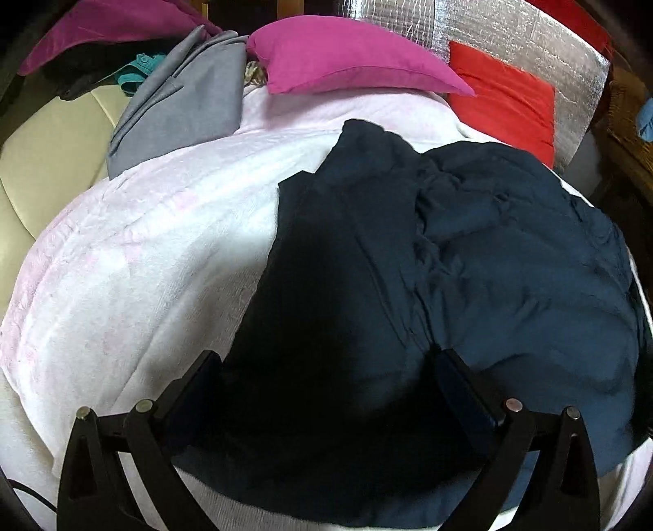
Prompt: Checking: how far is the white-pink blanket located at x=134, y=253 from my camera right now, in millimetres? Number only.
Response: 186

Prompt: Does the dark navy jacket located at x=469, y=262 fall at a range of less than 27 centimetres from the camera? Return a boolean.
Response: true

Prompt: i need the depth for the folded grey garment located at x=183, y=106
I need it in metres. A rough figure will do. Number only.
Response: 0.31

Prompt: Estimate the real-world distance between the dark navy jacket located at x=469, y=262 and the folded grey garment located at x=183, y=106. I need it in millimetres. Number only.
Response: 487

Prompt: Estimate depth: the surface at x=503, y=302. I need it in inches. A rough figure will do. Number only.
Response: 4

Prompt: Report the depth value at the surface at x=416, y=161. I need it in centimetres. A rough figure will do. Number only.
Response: 18

